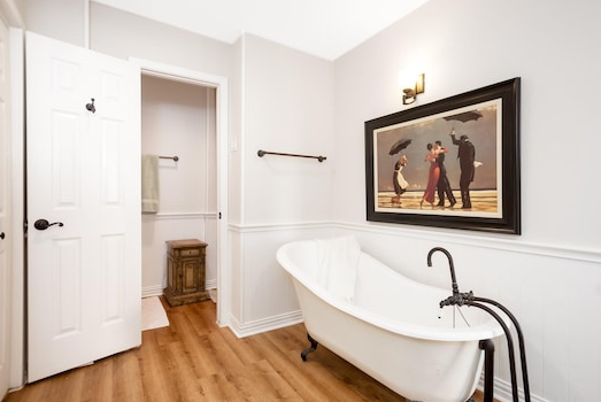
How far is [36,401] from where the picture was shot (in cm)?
173

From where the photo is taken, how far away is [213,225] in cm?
375

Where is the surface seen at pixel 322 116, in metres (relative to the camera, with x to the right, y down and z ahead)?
(0.23, -0.83, 2.94)

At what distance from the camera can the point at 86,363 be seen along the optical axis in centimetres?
206

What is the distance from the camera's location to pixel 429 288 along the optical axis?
5.93 feet

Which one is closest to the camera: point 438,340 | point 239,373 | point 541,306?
point 438,340

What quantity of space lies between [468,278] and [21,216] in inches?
107

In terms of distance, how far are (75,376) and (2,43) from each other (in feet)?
6.52

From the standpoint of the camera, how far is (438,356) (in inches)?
47.6

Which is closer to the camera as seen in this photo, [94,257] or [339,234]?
[94,257]

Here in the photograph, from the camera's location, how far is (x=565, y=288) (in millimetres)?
1386

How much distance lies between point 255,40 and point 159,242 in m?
2.44

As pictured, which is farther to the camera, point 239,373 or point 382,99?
point 382,99

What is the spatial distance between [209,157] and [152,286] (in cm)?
164

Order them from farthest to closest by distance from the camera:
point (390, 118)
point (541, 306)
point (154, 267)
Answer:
point (154, 267), point (390, 118), point (541, 306)

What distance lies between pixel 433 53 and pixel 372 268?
159 centimetres

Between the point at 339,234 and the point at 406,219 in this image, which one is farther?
the point at 339,234

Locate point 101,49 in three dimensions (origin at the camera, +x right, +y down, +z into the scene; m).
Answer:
(-1.41, -1.08, 2.23)

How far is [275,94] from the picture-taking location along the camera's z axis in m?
2.67

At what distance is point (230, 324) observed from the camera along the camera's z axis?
2.68 m

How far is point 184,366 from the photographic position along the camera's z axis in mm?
2043

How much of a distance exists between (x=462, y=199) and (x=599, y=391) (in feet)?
3.56

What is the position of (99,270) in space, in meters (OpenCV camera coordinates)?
(-1.36, 0.47, 2.11)
